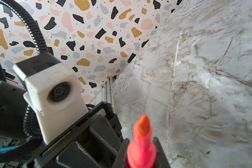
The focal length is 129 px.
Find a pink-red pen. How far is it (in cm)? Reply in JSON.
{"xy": [141, 148], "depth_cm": 6.0}
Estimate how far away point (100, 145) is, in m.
0.151
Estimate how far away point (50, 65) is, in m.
0.110
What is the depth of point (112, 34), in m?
0.613
